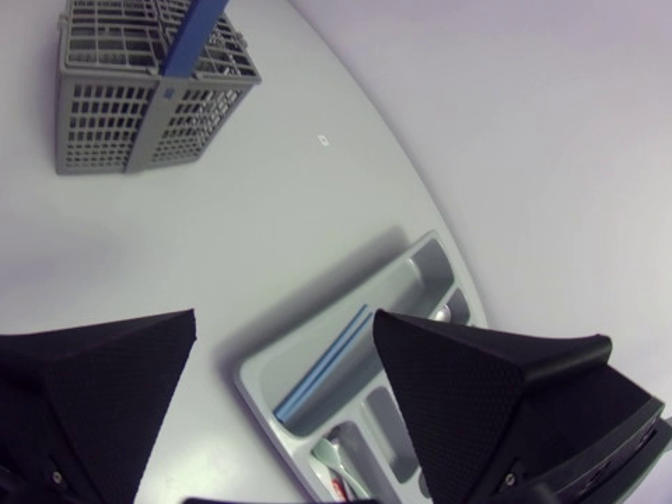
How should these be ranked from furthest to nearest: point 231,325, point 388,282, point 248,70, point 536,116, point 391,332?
1. point 536,116
2. point 388,282
3. point 231,325
4. point 248,70
5. point 391,332

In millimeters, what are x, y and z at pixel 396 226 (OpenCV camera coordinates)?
(98, -41, 504)

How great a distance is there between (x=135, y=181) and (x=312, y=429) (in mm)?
260

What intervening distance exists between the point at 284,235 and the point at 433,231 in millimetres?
234

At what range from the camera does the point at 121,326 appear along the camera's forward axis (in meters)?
0.061

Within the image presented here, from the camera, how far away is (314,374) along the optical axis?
286 millimetres

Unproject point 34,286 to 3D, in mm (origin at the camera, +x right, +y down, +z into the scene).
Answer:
(-206, 28, 146)

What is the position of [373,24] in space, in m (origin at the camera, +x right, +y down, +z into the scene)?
(0.105, -0.512, 0.589)

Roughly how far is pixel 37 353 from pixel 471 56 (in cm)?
71.1

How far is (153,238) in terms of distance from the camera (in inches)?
9.01

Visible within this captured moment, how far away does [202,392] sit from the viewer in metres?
0.212

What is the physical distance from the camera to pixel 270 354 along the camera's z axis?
229 millimetres

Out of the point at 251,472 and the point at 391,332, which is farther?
the point at 251,472

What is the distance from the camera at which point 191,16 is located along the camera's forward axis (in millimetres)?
119

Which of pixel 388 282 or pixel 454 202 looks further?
pixel 454 202

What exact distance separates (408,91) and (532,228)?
39.1cm

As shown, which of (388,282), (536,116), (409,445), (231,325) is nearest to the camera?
(231,325)

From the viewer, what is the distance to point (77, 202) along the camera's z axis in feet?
0.618

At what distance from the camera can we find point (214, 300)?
250 millimetres

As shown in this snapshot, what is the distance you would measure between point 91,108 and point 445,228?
641 mm

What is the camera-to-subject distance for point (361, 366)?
1.055ft

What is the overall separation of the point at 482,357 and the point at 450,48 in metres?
0.676

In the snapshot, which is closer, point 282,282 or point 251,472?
point 251,472
